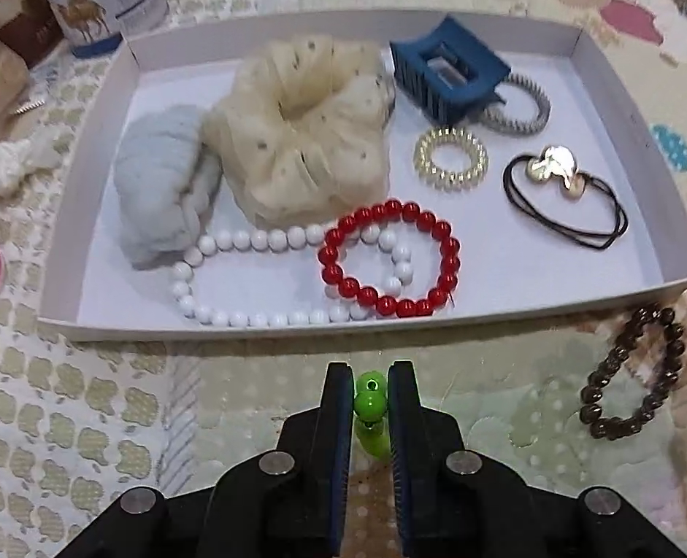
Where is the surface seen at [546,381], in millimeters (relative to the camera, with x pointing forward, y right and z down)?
(193, 95, 49)

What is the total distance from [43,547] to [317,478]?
19.6 centimetres

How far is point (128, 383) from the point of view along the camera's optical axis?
198 millimetres

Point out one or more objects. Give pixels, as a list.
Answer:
- white beads [255,315]
- brown bracelet [639,373]
- tray [675,282]
- red bracelet [390,258]

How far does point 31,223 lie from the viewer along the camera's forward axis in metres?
0.234

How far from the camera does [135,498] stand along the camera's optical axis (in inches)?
2.72

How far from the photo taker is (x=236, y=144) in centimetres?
20.3

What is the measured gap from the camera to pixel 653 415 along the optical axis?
178mm

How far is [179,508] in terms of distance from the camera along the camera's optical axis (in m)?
0.074

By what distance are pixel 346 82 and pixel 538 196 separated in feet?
0.411

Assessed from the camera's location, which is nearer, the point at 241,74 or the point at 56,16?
the point at 241,74

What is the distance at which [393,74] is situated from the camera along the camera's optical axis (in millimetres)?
263

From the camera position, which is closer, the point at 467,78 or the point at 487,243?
the point at 487,243

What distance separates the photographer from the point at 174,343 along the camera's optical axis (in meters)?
0.206

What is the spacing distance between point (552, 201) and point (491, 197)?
0.037 meters

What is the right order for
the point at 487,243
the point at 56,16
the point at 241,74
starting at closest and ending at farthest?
1. the point at 487,243
2. the point at 241,74
3. the point at 56,16

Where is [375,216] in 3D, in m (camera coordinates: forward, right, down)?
(0.215, 0.015, -0.030)

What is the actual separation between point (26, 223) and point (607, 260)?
0.349 m
